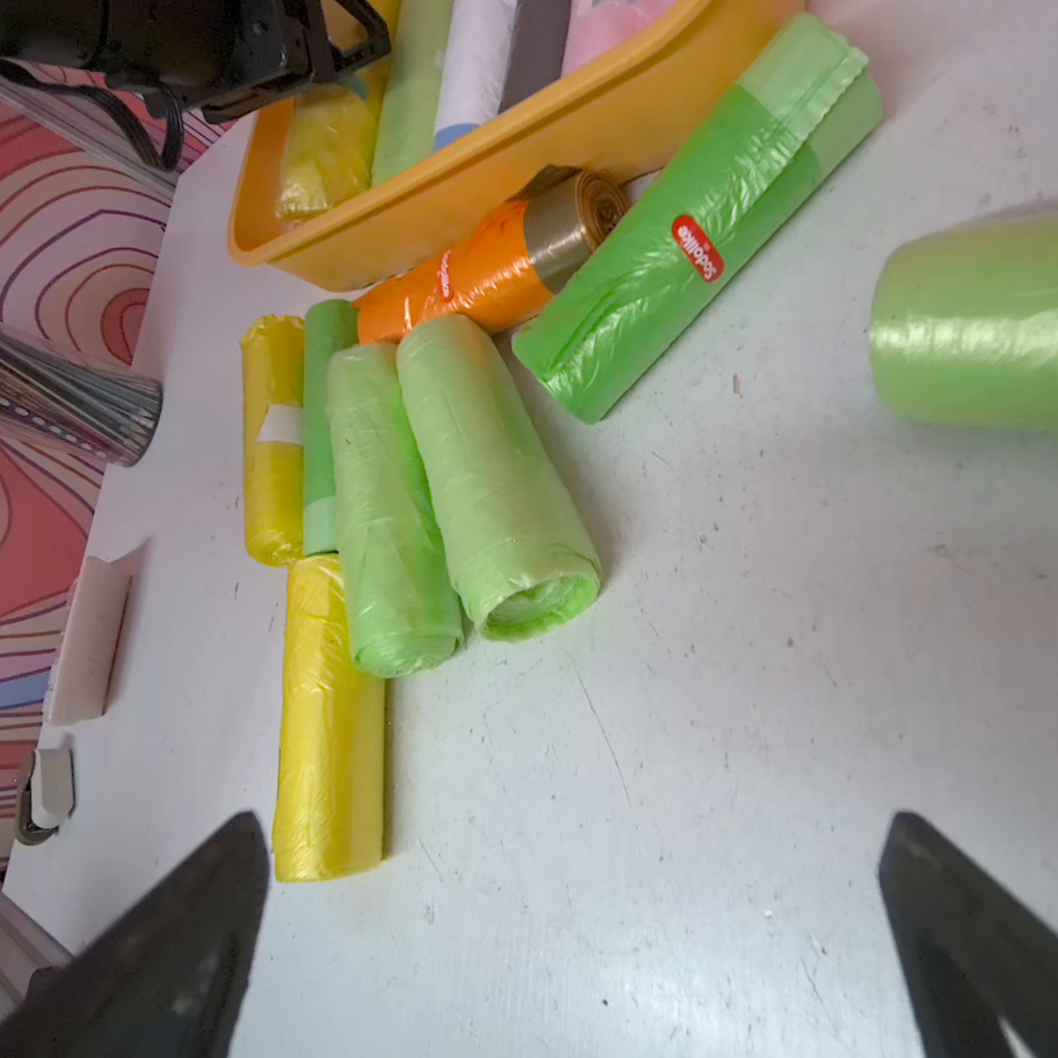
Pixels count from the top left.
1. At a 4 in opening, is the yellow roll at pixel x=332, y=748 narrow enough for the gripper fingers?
Yes.
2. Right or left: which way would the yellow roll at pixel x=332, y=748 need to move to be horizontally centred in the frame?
right
